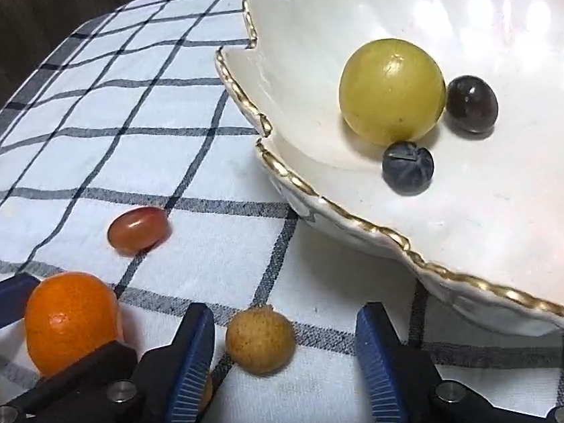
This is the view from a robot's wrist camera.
From the camera's view, the space between the blueberry and the small tan fruit at (260,338) lies on which side of the blueberry, left or right? Answer: left
If someone meant to list the dark grape at (472,104) and the small tan fruit at (260,338) from right to left but mistakenly went left to right, which would they name first, the small tan fruit at (260,338) or the dark grape at (472,104)? Answer: the small tan fruit
If this photo were rotated 90 degrees counterclockwise, would the scalloped bowl at (514,297) end up nearer the top or bottom? Answer: top
